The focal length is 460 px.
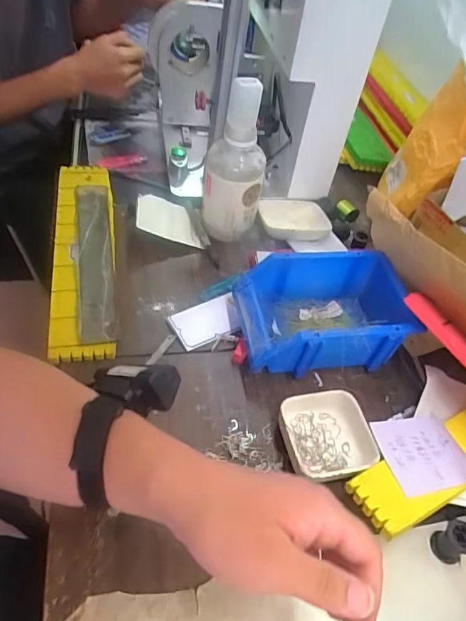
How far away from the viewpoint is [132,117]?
845 mm

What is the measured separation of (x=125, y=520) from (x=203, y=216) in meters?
0.407

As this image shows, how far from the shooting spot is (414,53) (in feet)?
2.317

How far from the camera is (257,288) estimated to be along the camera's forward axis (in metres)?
0.535

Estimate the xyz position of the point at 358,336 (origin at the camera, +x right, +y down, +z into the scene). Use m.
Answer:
(0.125, 0.026, 0.457)

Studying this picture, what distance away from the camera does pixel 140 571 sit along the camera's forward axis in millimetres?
363

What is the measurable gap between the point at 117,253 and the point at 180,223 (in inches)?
3.85

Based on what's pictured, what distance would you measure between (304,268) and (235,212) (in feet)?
0.432

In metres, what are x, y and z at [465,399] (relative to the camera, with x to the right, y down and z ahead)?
(0.249, 0.096, 0.488)

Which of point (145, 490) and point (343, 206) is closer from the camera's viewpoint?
point (145, 490)

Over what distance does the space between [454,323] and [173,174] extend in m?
0.442

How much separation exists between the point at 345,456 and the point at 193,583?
182mm

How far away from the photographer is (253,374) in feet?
1.698

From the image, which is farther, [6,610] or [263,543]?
[6,610]

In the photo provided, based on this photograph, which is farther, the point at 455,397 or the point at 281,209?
the point at 281,209

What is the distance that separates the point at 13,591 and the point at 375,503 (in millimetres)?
367

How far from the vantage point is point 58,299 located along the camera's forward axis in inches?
20.81

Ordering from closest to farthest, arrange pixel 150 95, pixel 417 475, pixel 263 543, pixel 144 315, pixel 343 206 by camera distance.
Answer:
1. pixel 263 543
2. pixel 417 475
3. pixel 144 315
4. pixel 343 206
5. pixel 150 95

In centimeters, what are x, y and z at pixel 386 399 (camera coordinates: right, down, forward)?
(16.9, 9.9, 50.3)

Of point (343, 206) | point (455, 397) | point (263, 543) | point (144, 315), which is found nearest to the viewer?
point (263, 543)

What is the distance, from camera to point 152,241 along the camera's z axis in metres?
0.623

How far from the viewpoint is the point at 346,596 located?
0.250 m

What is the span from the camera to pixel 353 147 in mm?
784
